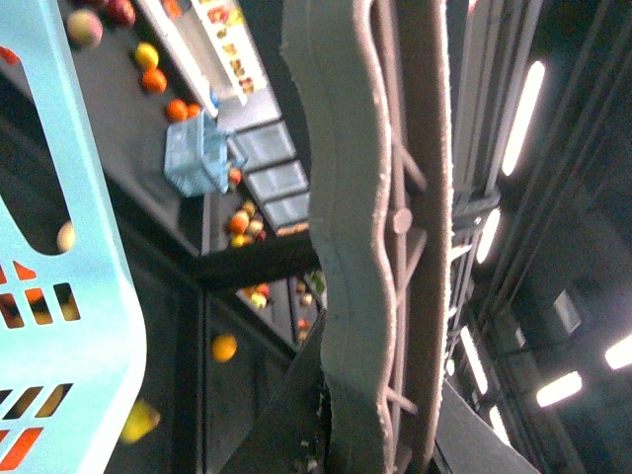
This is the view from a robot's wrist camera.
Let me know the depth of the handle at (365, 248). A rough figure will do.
About 6 cm.

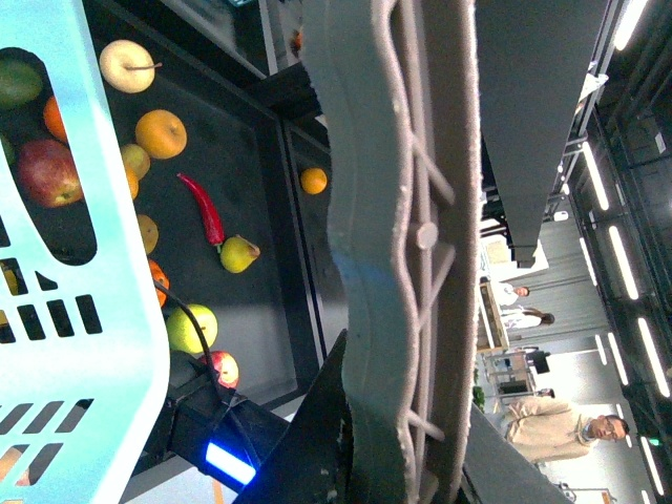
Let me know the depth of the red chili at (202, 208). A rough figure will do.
About 78 cm.

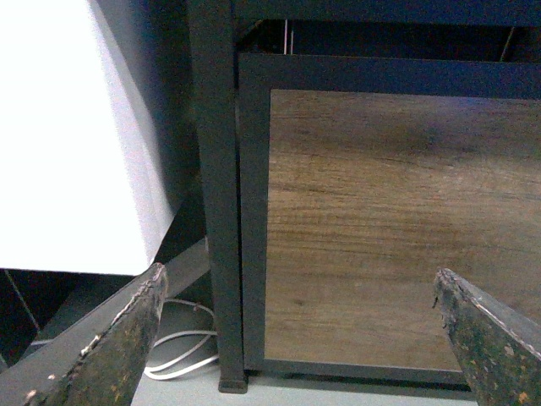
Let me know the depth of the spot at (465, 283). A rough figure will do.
About 9 cm.

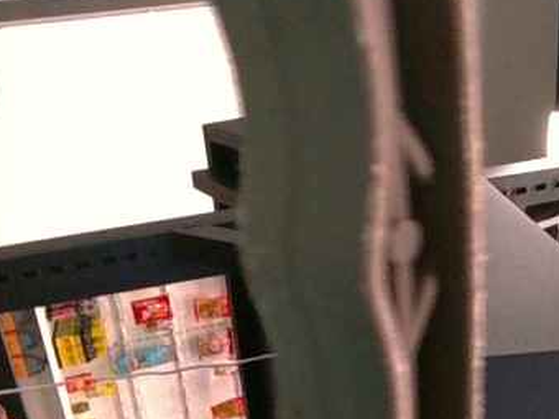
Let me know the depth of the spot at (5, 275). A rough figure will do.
About 62 cm.

